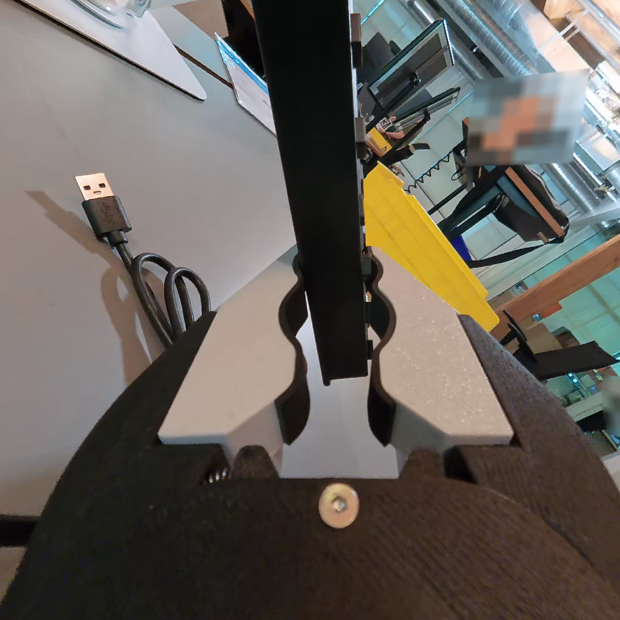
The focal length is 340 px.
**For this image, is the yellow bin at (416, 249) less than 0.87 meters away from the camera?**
Yes

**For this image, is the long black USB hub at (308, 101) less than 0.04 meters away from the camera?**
No

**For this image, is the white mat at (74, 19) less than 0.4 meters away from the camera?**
Yes

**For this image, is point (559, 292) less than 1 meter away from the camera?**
No

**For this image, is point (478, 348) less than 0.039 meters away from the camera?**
No

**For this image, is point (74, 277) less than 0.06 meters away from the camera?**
No

